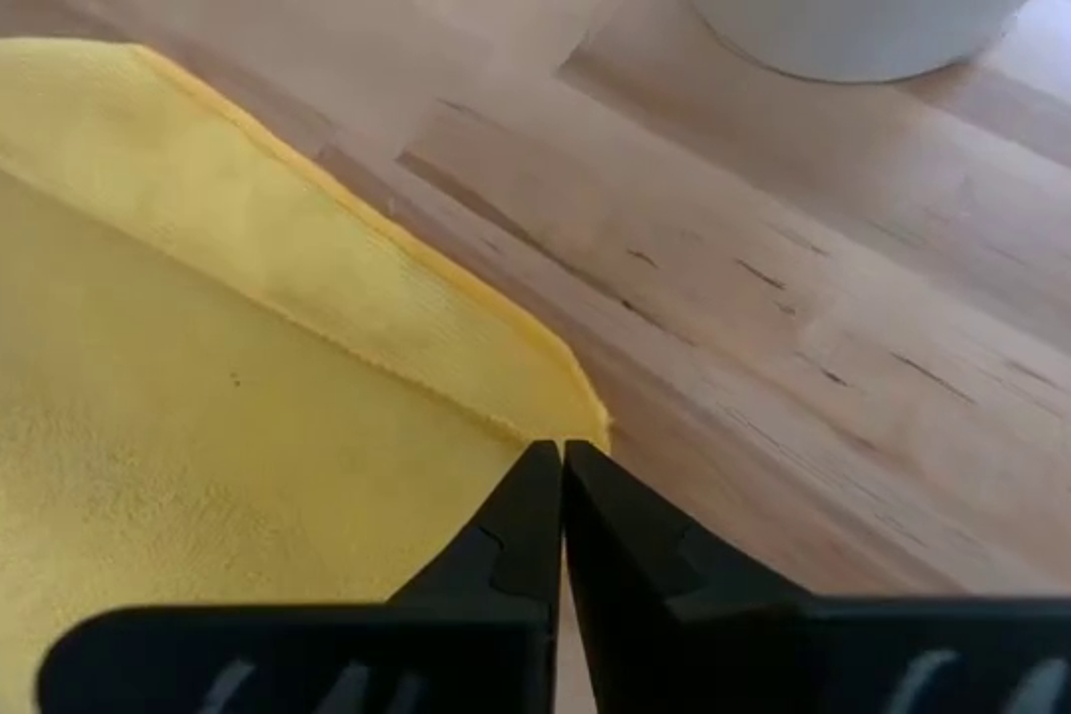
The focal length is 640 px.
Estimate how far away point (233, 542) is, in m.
0.159
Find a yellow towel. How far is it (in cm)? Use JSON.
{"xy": [205, 399], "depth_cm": 17.0}
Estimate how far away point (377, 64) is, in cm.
19.3
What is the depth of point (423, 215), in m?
0.179
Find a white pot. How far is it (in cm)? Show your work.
Location: (839, 40)
Edge pixels: (724, 40), (992, 40)
Size in the image = 992 − 724 = 268 px
True size ≈ 6.9 cm
Distance = focal length × true size / size in the image = 640 × 6.9 / 268 = 16.5 cm
